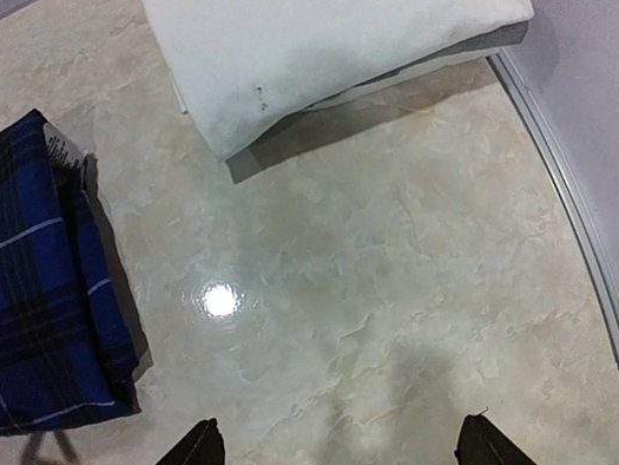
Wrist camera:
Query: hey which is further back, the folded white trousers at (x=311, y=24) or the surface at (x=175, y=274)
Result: the surface at (x=175, y=274)
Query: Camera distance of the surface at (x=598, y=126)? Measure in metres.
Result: ~0.29 metres
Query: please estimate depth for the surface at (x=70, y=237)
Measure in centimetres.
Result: ~24 centimetres
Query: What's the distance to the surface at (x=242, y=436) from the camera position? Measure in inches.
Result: ~10 inches
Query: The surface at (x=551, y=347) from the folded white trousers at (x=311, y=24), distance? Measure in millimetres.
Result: ~289 millimetres
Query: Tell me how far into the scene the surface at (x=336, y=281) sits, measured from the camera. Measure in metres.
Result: ~0.27 metres
